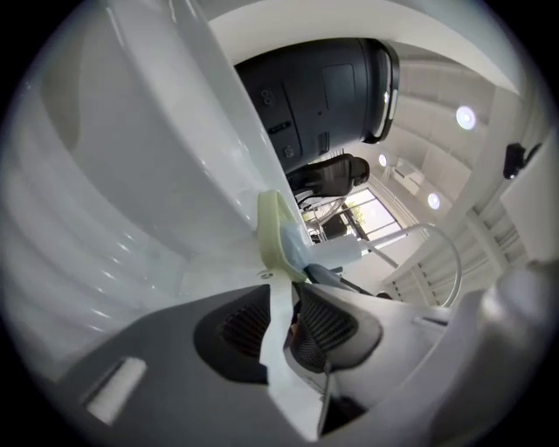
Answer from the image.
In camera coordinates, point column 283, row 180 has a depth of 0.178 metres.
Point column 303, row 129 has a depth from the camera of 0.425 metres.
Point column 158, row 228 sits 0.071 metres from the camera.
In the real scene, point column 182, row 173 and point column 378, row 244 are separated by 0.300 metres, point to point.
